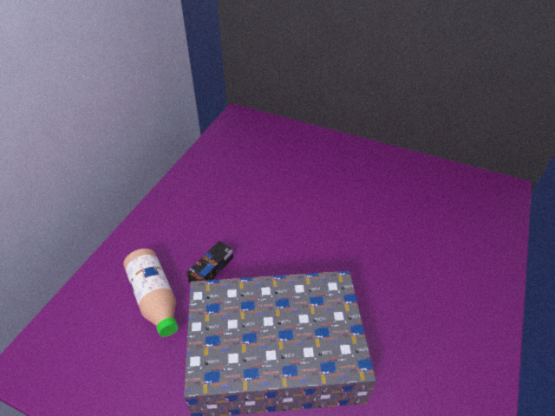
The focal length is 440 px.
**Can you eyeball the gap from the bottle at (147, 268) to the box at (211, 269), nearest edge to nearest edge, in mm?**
33

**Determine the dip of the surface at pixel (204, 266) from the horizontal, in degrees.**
0

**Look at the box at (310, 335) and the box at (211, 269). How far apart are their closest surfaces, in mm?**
35

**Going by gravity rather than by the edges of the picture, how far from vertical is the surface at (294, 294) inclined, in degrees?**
90

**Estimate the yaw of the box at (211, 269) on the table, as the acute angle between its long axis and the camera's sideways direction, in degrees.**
55

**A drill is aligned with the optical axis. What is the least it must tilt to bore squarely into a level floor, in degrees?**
44

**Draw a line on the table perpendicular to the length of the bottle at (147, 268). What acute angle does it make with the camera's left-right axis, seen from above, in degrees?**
29

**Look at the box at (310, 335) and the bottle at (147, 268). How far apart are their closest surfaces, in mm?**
24

